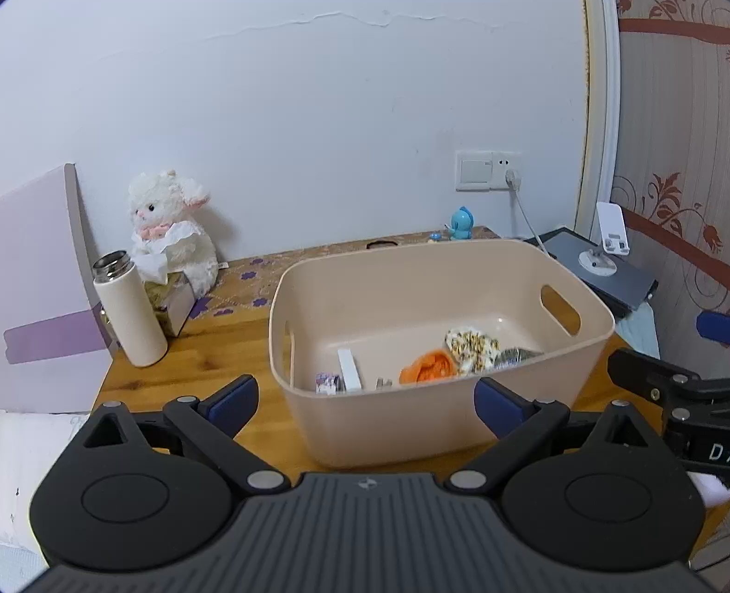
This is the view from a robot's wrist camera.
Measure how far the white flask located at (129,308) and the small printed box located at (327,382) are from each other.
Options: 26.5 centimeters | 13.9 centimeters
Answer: 26.5 centimeters
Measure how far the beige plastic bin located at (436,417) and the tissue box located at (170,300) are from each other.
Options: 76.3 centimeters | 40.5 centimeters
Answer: 40.5 centimeters
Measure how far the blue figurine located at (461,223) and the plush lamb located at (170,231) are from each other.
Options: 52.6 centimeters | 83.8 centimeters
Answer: 52.6 centimeters
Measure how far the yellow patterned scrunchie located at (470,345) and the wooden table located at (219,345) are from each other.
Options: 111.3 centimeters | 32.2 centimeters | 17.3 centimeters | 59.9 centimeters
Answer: 32.2 centimeters
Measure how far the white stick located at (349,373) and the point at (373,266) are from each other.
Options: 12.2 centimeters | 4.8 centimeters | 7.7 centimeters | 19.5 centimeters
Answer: 12.2 centimeters
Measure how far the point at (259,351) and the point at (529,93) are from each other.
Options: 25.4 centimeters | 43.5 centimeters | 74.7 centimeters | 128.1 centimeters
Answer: 74.7 centimeters
